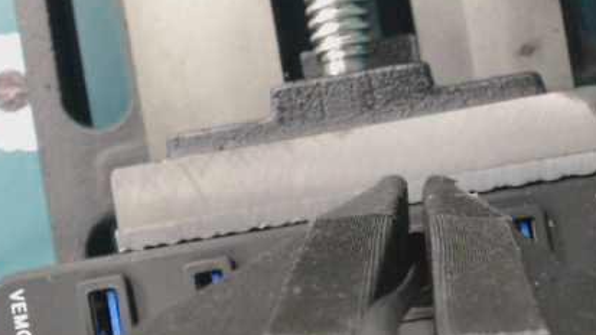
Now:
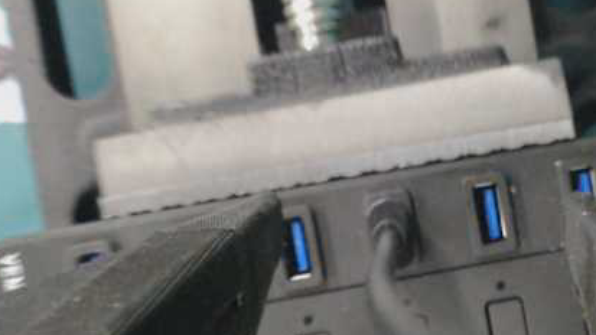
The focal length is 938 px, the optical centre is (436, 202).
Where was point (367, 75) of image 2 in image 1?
[396, 102]
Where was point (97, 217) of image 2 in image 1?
[111, 250]
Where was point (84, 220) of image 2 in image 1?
[96, 254]
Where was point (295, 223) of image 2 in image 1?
hidden
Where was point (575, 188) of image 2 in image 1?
out of view
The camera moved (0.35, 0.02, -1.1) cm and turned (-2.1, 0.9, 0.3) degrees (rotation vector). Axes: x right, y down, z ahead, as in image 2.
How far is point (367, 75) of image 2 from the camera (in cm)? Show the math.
In image 1: (396, 102)
Lens distortion: small
With the camera's turn undone = (396, 102) rotated by (2.1, -0.9, -0.3) degrees = (380, 67)
Disparity in x = 380 - 367 = 13 px
Pixels from centre = 380 - 436 = -56 px
Depth = (focal length * move right - pixels from centre * move ahead) / disparity = (938 * 0.35 - (-56) * (-1.1)) / 13 = (328.3 - 61.6) / 13 = 266.7 / 13 = 20.5 cm
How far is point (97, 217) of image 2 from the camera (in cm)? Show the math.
In image 1: (111, 250)
Lens distortion: small
With the camera's turn undone = (111, 250) rotated by (2.1, -0.9, -0.3) degrees = (95, 217)
Disparity in x = 95 - 97 = -2 px, too small to triangulate
Depth by eye ≈ 24.5 cm
